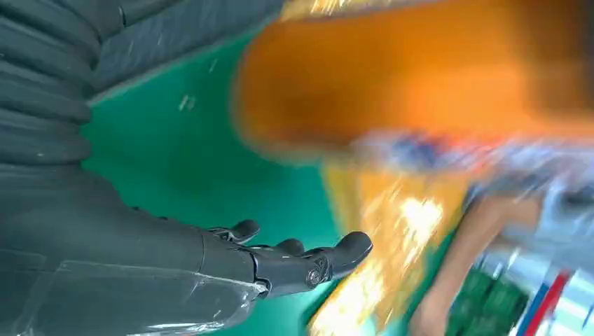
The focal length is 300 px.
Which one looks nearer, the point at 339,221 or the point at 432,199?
the point at 339,221

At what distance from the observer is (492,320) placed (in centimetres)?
265.9

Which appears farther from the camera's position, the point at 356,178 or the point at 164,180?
the point at 356,178

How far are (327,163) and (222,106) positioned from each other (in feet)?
0.483

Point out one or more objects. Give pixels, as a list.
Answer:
- blurred bottle (419, 91)

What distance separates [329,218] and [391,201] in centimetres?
13.3

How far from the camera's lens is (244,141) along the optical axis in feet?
0.891

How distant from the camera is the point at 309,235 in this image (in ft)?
1.219

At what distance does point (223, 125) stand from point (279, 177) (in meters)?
0.085

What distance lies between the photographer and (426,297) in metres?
0.703

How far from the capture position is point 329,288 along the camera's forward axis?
434 mm

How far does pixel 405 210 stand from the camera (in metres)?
0.510

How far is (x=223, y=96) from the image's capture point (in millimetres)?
246

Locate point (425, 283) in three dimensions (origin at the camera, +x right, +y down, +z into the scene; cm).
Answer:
(29.6, 26.2, 69.5)

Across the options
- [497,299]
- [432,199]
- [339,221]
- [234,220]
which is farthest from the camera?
[497,299]

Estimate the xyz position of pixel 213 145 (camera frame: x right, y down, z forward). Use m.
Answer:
(-0.070, -0.020, 0.254)

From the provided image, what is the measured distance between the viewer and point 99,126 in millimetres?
197

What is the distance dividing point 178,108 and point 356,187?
0.247m
